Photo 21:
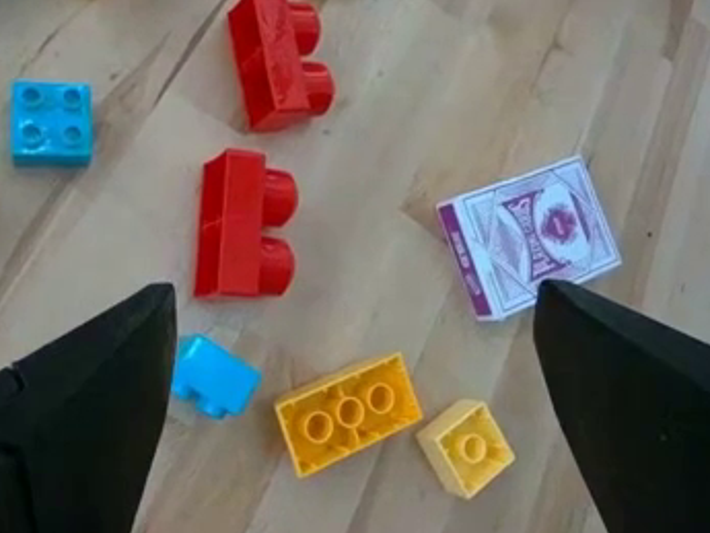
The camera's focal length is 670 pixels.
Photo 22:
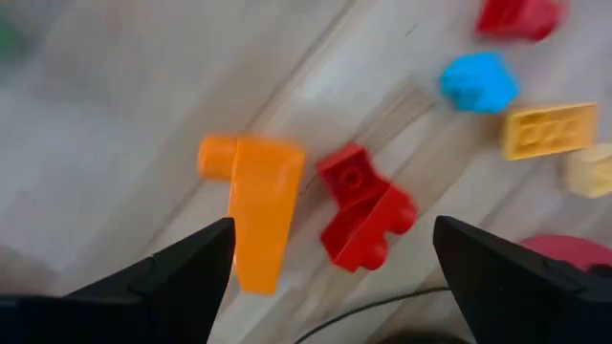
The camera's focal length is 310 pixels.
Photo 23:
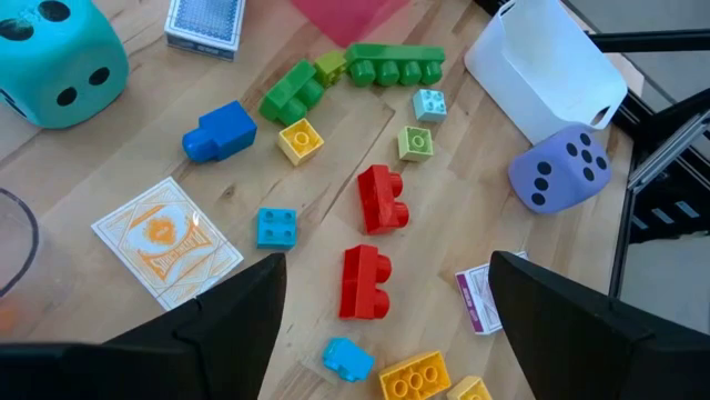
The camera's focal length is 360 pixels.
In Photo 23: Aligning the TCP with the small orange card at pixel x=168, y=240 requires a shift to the left.
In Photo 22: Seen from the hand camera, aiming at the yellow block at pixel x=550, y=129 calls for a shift up.
